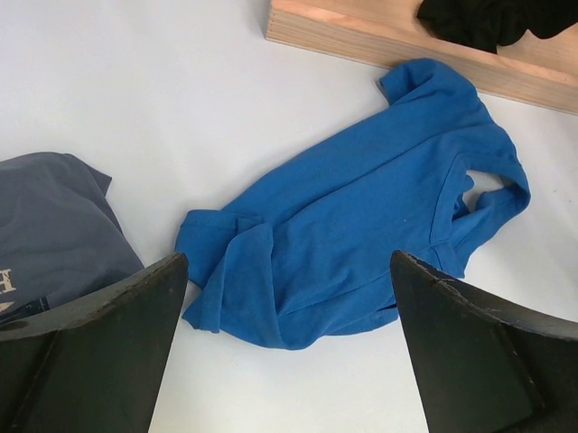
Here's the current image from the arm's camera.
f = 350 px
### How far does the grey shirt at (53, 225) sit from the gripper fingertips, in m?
0.236

